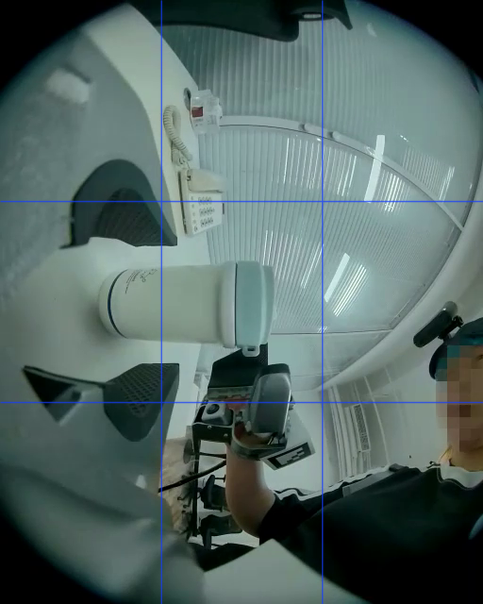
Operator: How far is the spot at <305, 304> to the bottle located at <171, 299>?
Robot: Roughly 31.9 inches.
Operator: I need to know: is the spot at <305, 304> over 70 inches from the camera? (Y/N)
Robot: N
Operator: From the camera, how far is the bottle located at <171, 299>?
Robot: 4.6 inches.
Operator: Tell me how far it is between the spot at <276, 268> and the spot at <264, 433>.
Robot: Roughly 24.7 inches in a straight line.
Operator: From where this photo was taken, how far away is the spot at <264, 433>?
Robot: About 4.2 inches.
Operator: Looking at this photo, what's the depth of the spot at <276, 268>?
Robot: Depth: 25.5 inches.
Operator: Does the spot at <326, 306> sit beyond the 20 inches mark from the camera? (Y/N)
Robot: Y
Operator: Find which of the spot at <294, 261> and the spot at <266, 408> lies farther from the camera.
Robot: The spot at <294, 261> is the farther one.
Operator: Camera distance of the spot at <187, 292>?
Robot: 4.6 inches from the camera.
